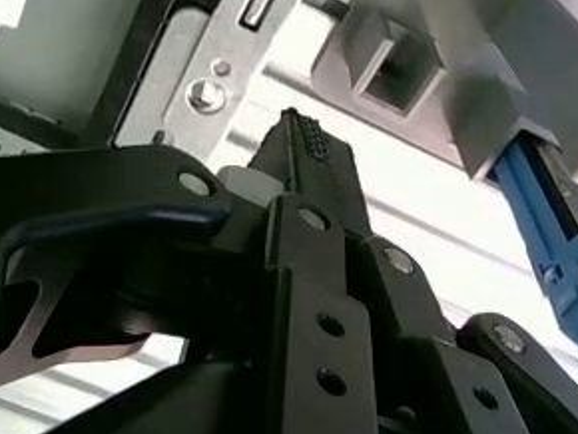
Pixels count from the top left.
1. Can you estimate how far point column 475, row 253 is from point column 4, row 68? Measure in millimetres. Format: JSON
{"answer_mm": 294}
2. What's the spatial distance between point column 208, row 249 and point column 236, row 327? Measure in millimetres. Format: JSON
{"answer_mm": 12}
3. Where along the depth axis is point column 4, row 68, counting from the camera? Measure in millimetres. Format: JSON
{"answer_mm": 209}
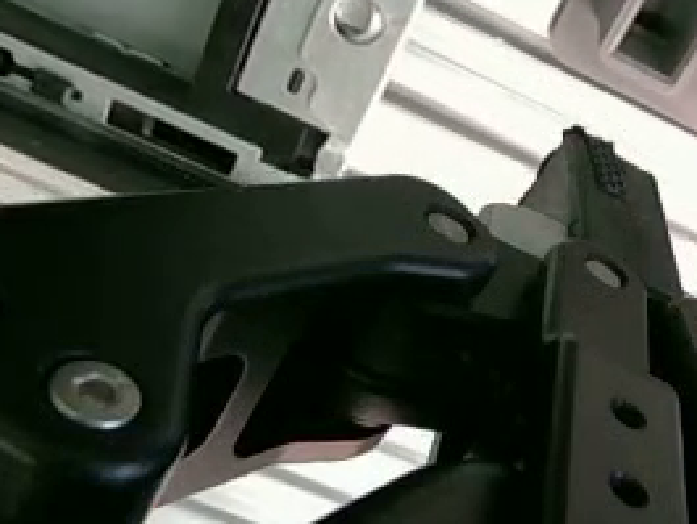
4. Can you estimate how far point column 140, row 422 is from point column 487, row 388? Measure in millimetres. Format: JSON
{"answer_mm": 46}
5. What's the spatial distance between point column 64, row 467 and point column 582, row 262? Measure in millimetres. Format: JSON
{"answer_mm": 68}
6. Where along the depth axis is point column 582, row 262, counting from the camera? Measure in millimetres. Format: JSON
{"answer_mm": 122}
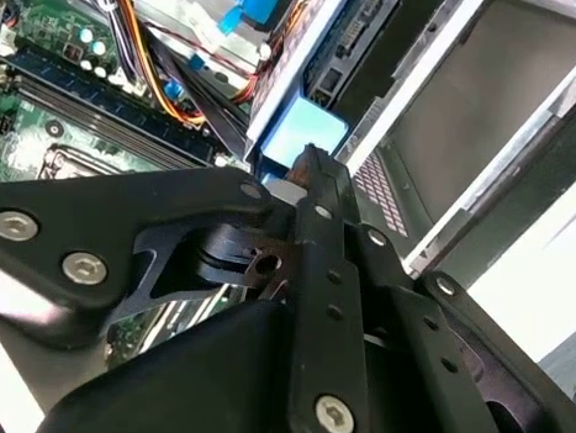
7. Can you estimate how far point column 267, row 114 is from point column 148, row 243? Measure in millimetres. Format: JSON
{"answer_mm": 104}
8. What's the spatial distance between point column 419, row 279 and point column 45, row 9? Measure in millimetres. Format: JSON
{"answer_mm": 279}
9. Where along the depth axis is point column 45, row 9, counting from the camera? Measure in millimetres. Format: JSON
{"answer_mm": 285}
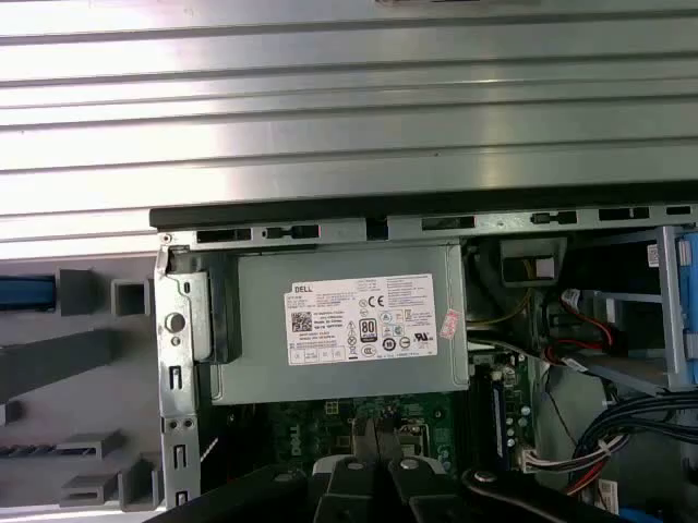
10. Can you estimate how far point column 423, row 500 is from point column 482, row 477? Measure in millimetres. Format: JSON
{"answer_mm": 20}
11. What's the spatial distance between point column 357, row 113 and point column 16, row 405? Measure in millimetres. Format: JSON
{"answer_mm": 387}
12. Where along the depth axis is point column 399, row 134, counting from the camera? Measure in millimetres. Format: JSON
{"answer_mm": 386}
